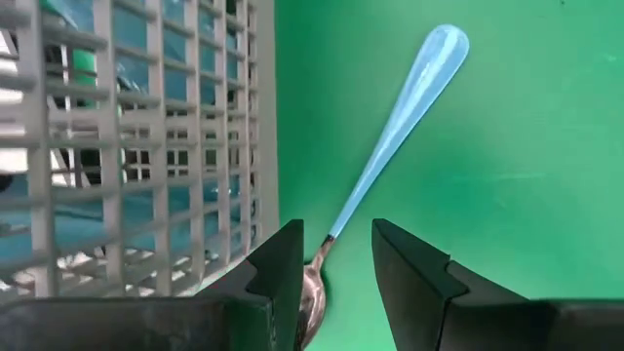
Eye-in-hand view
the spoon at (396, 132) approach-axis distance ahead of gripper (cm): 3.5
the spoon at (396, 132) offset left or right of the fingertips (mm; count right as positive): 24
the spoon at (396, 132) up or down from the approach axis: up
